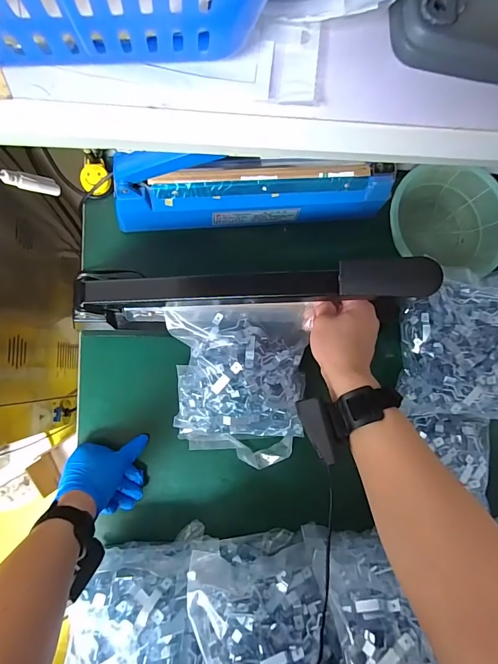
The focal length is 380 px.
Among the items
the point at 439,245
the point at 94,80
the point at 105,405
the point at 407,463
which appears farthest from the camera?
the point at 439,245

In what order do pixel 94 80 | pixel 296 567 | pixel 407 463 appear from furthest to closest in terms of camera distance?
pixel 296 567, pixel 407 463, pixel 94 80

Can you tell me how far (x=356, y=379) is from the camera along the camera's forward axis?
378 millimetres

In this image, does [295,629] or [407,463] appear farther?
[295,629]

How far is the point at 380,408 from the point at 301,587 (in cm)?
25.7

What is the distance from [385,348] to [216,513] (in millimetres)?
370

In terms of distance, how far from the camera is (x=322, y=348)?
408mm

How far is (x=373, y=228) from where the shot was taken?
1.895 ft

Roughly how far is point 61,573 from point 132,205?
0.422 meters

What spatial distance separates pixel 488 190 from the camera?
1.987 feet

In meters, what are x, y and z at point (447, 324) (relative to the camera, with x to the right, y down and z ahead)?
(0.260, -0.010, 0.495)

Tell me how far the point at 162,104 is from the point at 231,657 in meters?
0.514

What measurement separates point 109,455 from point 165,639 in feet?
0.705

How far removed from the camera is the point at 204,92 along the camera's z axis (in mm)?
131

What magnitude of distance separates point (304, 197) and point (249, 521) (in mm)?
468

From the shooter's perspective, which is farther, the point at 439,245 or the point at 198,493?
the point at 439,245

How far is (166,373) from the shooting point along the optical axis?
1.792 ft

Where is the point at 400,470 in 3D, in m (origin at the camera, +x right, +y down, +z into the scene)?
(0.135, 0.123, 0.337)

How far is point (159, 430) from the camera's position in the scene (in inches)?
21.65

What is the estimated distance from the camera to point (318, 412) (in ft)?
1.271

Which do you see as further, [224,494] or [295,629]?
[224,494]

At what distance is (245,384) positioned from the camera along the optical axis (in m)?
0.459

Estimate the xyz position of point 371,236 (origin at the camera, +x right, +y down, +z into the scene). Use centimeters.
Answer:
(18.8, -14.7, 58.2)
